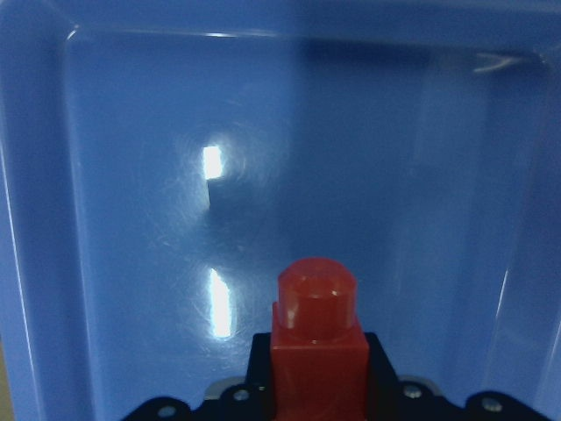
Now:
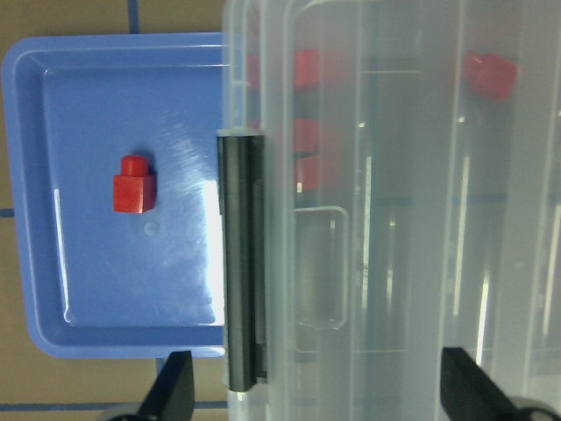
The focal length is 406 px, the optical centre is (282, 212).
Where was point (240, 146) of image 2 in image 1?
out of view
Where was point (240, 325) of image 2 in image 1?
out of view
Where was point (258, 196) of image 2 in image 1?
out of view
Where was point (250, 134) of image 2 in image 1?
out of view
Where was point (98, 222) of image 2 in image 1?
[184, 356]
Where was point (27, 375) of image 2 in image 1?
out of view
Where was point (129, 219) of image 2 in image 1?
[246, 353]
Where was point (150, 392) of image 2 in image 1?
on the gripper
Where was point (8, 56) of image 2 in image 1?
out of view
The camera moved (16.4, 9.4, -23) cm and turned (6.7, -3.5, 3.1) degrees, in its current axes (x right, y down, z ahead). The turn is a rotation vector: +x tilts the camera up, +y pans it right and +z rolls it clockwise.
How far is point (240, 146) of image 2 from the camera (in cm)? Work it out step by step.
Match in image 1: out of view, so can't triangulate
Estimated depth: about 25.0 cm
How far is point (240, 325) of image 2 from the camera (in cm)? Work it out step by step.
Match in image 1: out of view, so can't triangulate
Estimated depth: about 27.0 cm
